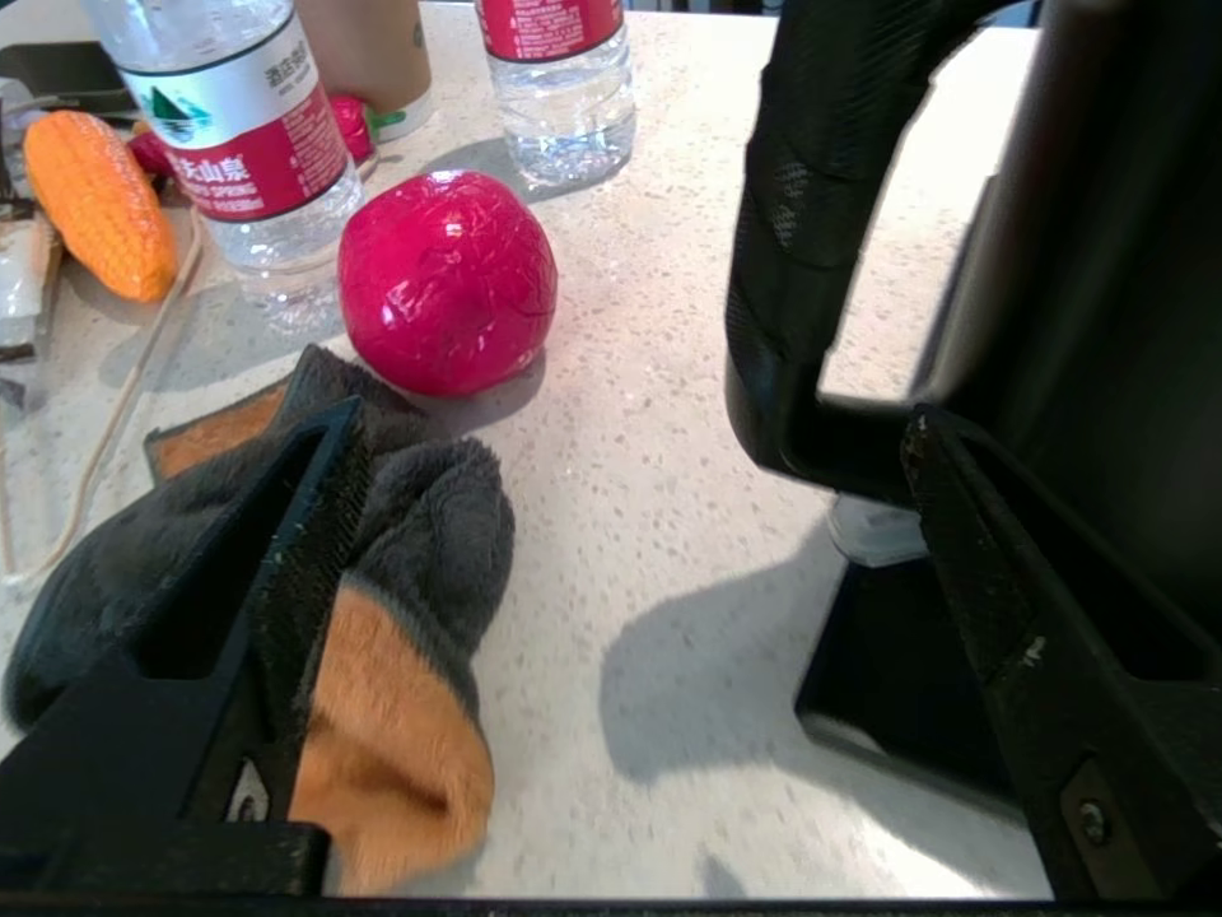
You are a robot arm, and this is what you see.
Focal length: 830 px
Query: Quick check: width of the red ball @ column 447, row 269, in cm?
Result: 7.3 cm
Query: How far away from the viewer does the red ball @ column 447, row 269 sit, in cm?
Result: 26.8 cm
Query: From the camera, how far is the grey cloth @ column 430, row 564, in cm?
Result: 24.4 cm
